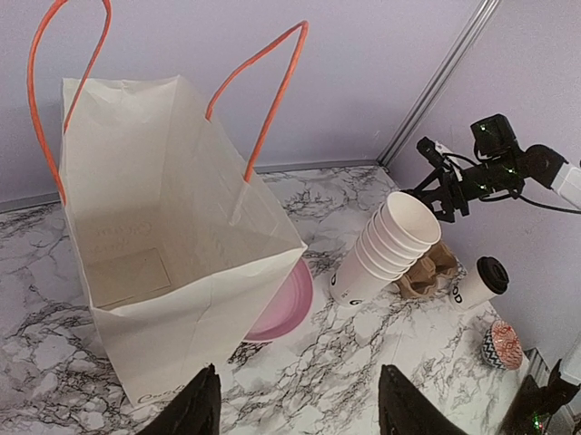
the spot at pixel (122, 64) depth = 34.1 centimetres
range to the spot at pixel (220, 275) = 13.3 centimetres
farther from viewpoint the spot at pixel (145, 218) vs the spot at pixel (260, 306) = The spot at pixel (145, 218)
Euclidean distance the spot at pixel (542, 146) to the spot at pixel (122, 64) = 64.0 centimetres
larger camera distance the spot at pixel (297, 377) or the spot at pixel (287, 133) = The spot at pixel (287, 133)
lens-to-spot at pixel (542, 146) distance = 36.6 centimetres
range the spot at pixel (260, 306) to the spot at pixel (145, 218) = 24.3 centimetres
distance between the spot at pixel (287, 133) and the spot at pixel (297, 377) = 47.4 centimetres
